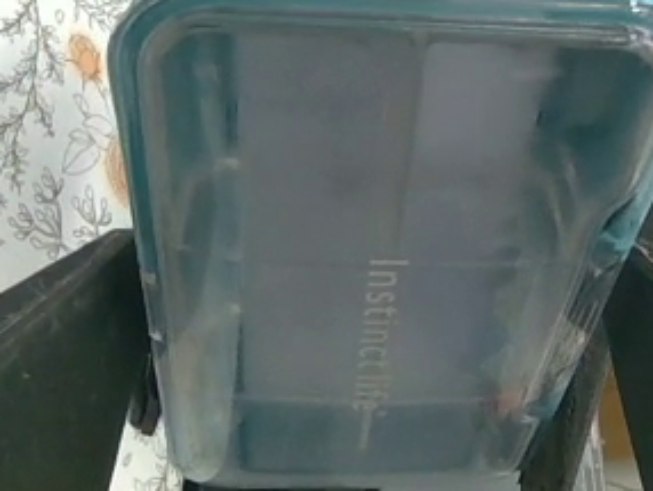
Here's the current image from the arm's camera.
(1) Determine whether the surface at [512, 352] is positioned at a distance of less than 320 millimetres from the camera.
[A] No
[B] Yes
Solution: B
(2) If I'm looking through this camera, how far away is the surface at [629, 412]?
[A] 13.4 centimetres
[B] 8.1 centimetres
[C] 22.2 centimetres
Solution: A
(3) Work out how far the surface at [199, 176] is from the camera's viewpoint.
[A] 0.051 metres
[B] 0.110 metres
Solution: B
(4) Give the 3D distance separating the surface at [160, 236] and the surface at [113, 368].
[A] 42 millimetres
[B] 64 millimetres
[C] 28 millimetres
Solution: C
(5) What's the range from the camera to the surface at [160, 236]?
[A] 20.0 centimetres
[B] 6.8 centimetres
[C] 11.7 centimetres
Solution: C
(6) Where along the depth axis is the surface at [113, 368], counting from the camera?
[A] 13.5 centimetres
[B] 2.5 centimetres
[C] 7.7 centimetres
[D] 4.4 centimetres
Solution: A
